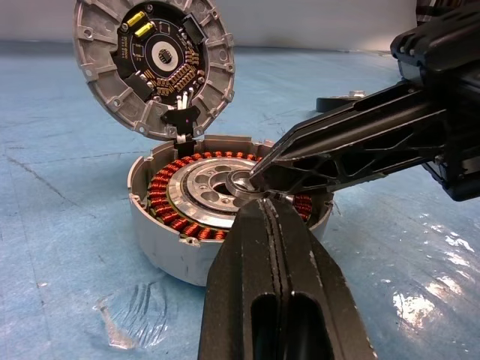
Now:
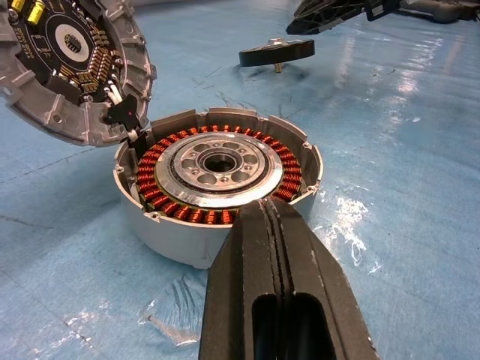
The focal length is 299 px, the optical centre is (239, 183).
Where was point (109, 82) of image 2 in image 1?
[184, 93]
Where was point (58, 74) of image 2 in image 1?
[141, 74]
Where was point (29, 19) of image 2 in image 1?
[136, 32]
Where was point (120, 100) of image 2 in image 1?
[184, 107]
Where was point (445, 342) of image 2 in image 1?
out of view
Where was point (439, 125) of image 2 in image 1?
out of view
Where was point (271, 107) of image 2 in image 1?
hidden
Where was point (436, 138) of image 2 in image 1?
out of view
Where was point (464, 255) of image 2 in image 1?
out of view
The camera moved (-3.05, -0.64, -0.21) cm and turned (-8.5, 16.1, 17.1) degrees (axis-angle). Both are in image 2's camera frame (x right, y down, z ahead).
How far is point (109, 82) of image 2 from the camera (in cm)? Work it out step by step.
In image 1: (184, 93)
Lens distortion: small
With the camera's turn undone = (184, 93) rotated by (8.5, -16.1, -17.1) degrees = (47, 67)
Parallax in x = 47 - 109 = -62 px
Pixels from centre = 47 - 239 = -192 px
Depth = (focal length * move right - pixels from centre * move ahead) / parallax = (299 * (-3.05) - (-192) * (-0.21)) / (-62) = (-911.95 - 40.32) / (-62) = -952.27 / (-62) = 15.4 cm
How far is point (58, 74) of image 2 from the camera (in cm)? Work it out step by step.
In image 1: (141, 74)
Lens distortion: small
With the camera's turn undone = (141, 74) rotated by (8.5, -16.1, -17.1) degrees = (-20, 54)
Parallax in x = -20 - 58 = -78 px
Pixels from centre = -20 - 239 = -259 px
Depth = (focal length * move right - pixels from centre * move ahead) / parallax = (299 * (-3.05) - (-259) * (-0.21)) / (-78) = (-911.95 - 54.39) / (-78) = -966.34 / (-78) = 12.4 cm
